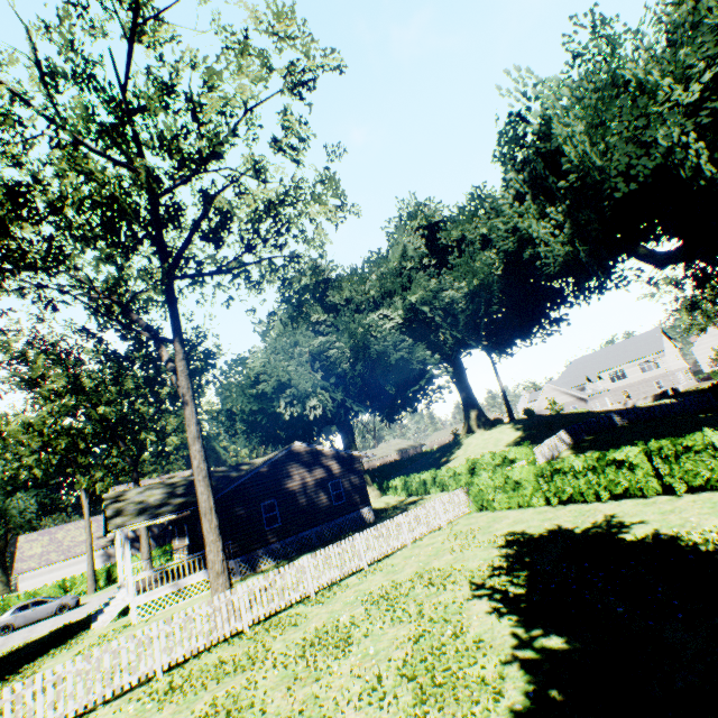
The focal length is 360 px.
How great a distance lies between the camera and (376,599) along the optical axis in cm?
1107

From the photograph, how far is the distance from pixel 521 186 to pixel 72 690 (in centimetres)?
3289

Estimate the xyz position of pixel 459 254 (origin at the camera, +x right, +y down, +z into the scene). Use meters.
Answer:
(12.00, -12.54, 42.91)

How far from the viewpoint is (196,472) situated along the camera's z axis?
1388 centimetres

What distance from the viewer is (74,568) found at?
4462cm

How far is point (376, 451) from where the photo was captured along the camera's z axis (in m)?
74.4

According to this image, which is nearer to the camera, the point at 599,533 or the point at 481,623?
the point at 481,623

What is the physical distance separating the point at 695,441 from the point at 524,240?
16788mm

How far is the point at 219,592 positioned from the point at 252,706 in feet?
20.4

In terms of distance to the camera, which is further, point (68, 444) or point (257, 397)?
point (68, 444)

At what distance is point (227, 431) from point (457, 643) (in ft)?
124

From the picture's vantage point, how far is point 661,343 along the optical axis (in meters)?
61.2

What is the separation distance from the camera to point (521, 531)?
44.7 feet

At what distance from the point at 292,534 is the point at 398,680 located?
17.5 meters

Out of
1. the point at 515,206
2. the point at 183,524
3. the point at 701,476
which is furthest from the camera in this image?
the point at 183,524

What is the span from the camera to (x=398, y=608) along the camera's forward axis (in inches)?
394

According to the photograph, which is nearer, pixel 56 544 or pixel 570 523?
pixel 570 523

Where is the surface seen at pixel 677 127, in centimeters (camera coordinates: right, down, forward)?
(1187, -865, 1340)

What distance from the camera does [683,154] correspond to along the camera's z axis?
13.2 meters

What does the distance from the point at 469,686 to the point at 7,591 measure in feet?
331

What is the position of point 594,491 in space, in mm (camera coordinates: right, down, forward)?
(9447, 5343, 14430)

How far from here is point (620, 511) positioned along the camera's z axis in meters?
12.5

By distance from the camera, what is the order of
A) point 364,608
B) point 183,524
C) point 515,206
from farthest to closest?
point 183,524 → point 515,206 → point 364,608
